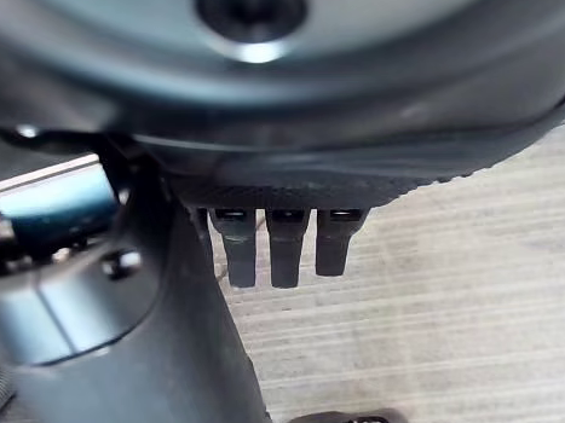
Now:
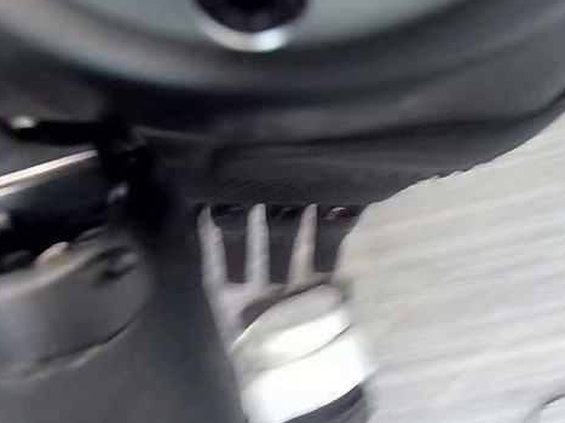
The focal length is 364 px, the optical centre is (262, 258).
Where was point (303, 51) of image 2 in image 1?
moved
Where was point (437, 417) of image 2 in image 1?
out of view
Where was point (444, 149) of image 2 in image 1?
on the gripper
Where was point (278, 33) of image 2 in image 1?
moved
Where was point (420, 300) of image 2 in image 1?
out of view
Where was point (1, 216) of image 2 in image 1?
on the gripper
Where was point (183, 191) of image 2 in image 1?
on the gripper
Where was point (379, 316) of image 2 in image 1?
out of view
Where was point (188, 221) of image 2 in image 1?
on the gripper
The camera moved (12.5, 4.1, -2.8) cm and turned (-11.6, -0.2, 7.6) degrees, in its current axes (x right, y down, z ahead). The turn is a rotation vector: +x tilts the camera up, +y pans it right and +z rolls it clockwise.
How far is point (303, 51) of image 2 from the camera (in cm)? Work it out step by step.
In image 1: it moved, so can't triangulate
Depth ~ 3.9 cm
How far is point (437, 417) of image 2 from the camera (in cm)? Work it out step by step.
In image 1: out of view, so can't triangulate
Depth ~ 57.9 cm
